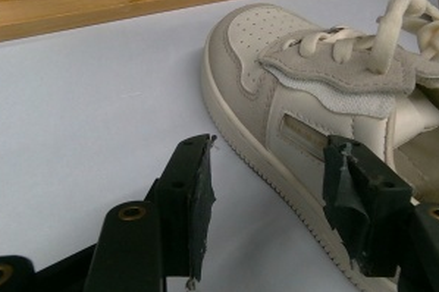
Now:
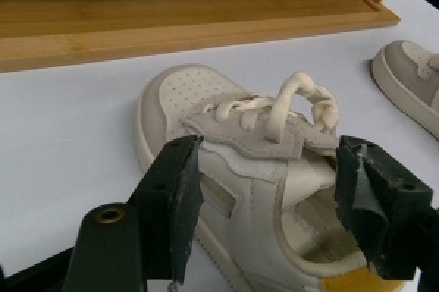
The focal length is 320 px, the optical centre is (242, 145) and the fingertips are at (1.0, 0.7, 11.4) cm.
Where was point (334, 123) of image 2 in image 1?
out of view
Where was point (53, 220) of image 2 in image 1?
[126, 175]
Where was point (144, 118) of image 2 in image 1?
[213, 64]
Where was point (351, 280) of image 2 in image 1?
out of view
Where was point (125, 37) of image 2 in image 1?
out of view
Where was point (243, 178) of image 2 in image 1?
[342, 116]
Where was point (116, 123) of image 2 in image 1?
[182, 75]
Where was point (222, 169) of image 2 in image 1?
[313, 108]
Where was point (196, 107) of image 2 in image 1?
[272, 46]
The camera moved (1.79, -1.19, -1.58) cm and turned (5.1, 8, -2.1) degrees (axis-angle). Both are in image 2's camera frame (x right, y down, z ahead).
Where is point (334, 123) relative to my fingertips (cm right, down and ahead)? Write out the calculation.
Same point in image 1: out of view, so can't triangulate
Depth ≈ 13.4 cm
Right of the camera = (x - centre x) × depth / focal length = (334 - 242) × 13.4 / 320 = 3.9 cm
Down from the camera = (y - centre y) × depth / focal length = (123 - 145) × 13.4 / 320 = -0.9 cm
From the fingertips = (right, down, depth) - fingertips = (3.9, -0.9, 13.4) - (1.0, 0.7, 11.4) = (2.9, -1.6, 2.0) cm
Between the fingers? no
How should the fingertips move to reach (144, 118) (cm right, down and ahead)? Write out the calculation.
Same point in image 1: (213, 64)
Lens distortion: small
With the camera's turn undone = (213, 64) rotated by (-5.1, -8, 2.1) degrees = (171, 91)
Shift in x = 171 - 144 = 27 px
Pixels from centre = 171 - 242 = -71 px
Depth = (focal length × move right - pixels from centre × move ahead) / shift = (320 × 1.79 - (-71) × (-1.58)) / 27 = (572.8 - 112.18) / 27 = 460.62 / 27 = 17.1 cm
Right of the camera = (x - centre x) × depth / focal length = (144 - 242) × 17.1 / 320 = -5.2 cm
Down from the camera = (y - centre y) × depth / focal length = (118 - 145) × 17.1 / 320 = -1.4 cm
From the fingertips = (right, down, depth) - fingertips = (-5.2, -1.4, 17.1) - (1.0, 0.7, 11.4) = (-6.2, -2.1, 5.7) cm
Between the fingers? no
